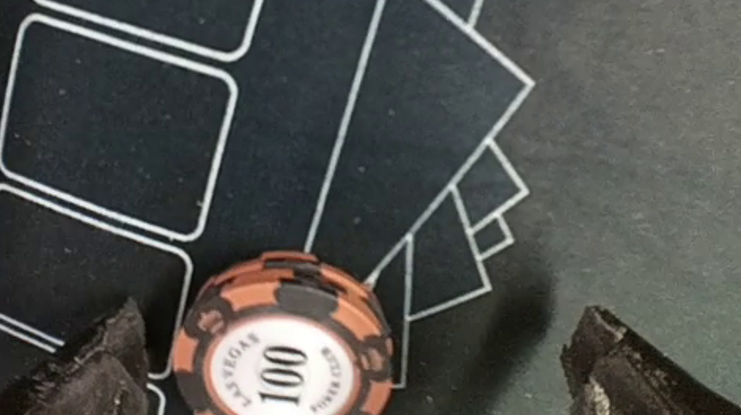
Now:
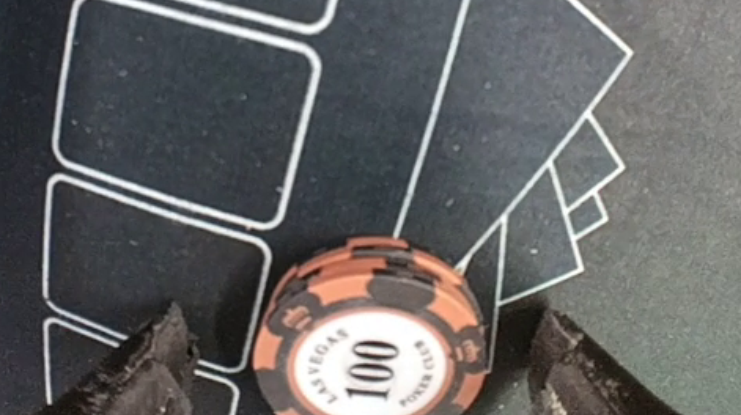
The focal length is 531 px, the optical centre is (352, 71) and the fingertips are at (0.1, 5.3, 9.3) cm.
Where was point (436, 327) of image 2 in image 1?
[341, 335]
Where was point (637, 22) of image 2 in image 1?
[538, 55]
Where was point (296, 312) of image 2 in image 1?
[210, 315]
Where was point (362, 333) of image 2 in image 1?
[271, 339]
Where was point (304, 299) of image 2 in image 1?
[217, 304]
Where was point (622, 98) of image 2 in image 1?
[523, 126]
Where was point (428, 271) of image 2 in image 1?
[334, 282]
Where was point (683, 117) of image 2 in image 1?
[586, 144]
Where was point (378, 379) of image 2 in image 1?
[289, 384]
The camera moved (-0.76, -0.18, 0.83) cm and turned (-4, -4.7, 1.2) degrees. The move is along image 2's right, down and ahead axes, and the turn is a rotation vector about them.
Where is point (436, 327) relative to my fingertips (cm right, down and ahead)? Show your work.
In image 1: (341, 335)
Lens distortion: too large to triangulate
Estimated depth ≈ 7.8 cm
Right of the camera ≈ 1.4 cm
Down from the camera ≈ 4.2 cm
Offset = (right, down, depth) - fingertips = (1.4, 4.2, 7.8) - (0.1, 5.3, 9.3) = (1.3, -1.1, -1.5) cm
Between the fingers? maybe
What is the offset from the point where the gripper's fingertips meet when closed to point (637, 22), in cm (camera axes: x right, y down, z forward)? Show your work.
In image 1: (538, 55)
Lens distortion: too large to triangulate
Estimated depth ≈ 8.5 cm
Right of the camera ≈ 5.1 cm
Down from the camera ≈ -0.9 cm
Offset = (right, down, depth) - fingertips = (5.1, -0.9, 8.5) - (0.1, 5.3, 9.3) = (5.0, -6.2, -0.8) cm
Between the fingers? no
